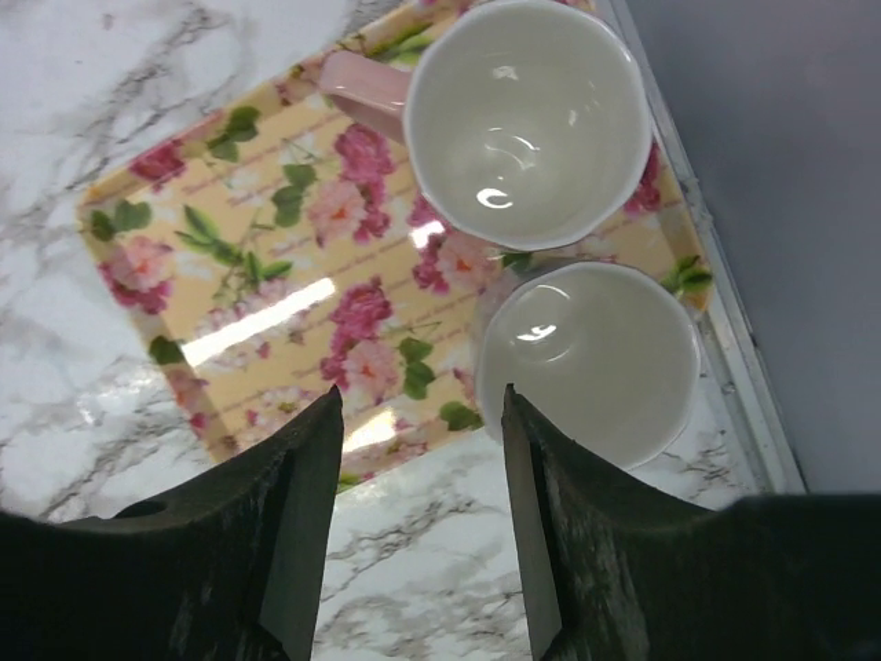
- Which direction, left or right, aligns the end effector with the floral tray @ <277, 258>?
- left
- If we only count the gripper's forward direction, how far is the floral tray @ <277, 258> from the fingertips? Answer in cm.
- 14.7 centimetres
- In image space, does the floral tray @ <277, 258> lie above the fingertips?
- yes
